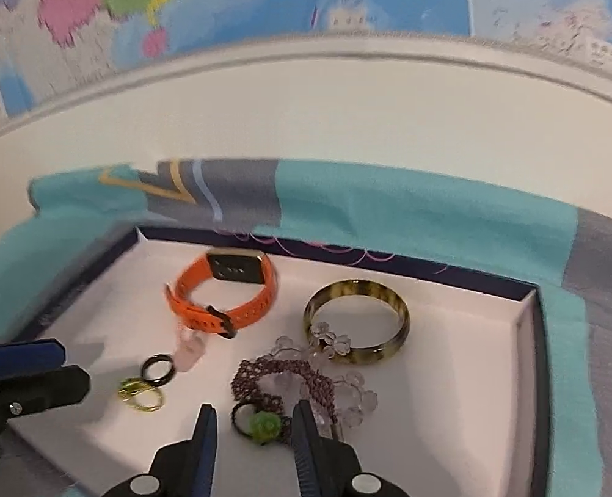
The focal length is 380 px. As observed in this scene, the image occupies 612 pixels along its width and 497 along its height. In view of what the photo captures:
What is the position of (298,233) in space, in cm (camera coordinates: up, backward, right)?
(1.3, -33.1, -0.6)

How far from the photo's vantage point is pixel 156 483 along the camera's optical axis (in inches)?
2.53

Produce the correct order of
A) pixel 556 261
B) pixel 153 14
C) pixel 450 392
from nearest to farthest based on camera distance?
1. pixel 450 392
2. pixel 556 261
3. pixel 153 14

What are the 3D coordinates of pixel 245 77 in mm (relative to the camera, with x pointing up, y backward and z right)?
(152, -302, -47)

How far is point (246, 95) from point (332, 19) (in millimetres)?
104

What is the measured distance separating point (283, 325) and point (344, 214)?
13.0cm

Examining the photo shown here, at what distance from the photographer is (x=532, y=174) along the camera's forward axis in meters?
0.251

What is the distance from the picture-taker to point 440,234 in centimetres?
28.4

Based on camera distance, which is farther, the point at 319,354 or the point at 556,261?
the point at 556,261

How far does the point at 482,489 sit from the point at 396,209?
0.213 m

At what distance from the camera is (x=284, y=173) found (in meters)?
0.319

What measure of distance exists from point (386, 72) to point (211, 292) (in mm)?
209

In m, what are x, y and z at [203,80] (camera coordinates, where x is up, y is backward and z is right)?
(0.161, -0.316, -0.088)

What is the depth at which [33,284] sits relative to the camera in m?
0.290

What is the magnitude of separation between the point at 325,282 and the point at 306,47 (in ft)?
0.609

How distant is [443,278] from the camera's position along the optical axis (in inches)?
8.25

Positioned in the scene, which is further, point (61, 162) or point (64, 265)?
point (61, 162)

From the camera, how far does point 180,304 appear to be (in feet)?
0.700

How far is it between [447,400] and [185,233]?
0.211 metres

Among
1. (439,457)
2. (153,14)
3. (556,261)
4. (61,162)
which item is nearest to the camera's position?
(439,457)

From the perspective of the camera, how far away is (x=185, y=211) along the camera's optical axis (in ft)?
1.253

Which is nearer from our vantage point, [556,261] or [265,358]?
[265,358]

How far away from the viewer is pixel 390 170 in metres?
0.294
